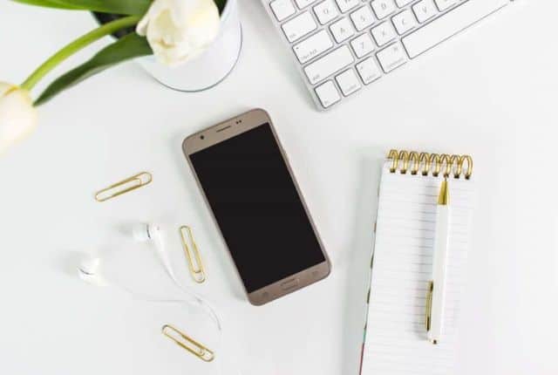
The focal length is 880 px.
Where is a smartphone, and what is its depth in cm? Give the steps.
Pixel: (257, 207)
Edges: (221, 123), (294, 290)
Apparent size = √((294 - 221)² + (290 - 123)²) = 182 px
Physical size ≈ 15.5 cm
Distance = focal length · physical size / apparent size = 880 · 15.5 / 182 = 74.9 cm
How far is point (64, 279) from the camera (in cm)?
75.9
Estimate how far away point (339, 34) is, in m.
0.718
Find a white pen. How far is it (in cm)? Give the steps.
Pixel: (438, 268)
Edges: (433, 343), (445, 179)
Apparent size = √((445 - 433)² + (343 - 179)²) = 164 px
Physical size ≈ 13.6 cm
Distance = focal length · physical size / apparent size = 880 · 13.6 / 164 = 73.0 cm
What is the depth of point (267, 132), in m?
0.743
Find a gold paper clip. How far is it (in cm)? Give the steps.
Pixel: (124, 187)
Edges: (95, 198), (151, 175)
Apparent size = √((151 - 95)² + (198 - 175)²) = 61 px
Physical size ≈ 5.1 cm
Distance = focal length · physical size / apparent size = 880 · 5.1 / 61 = 73.6 cm
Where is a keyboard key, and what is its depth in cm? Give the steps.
Pixel: (329, 64)
Edges: (308, 77), (350, 52)
Apparent size = √((350 - 308)² + (77 - 52)²) = 49 px
Physical size ≈ 4.0 cm
Distance = focal length · physical size / apparent size = 880 · 4.0 / 49 = 71.8 cm
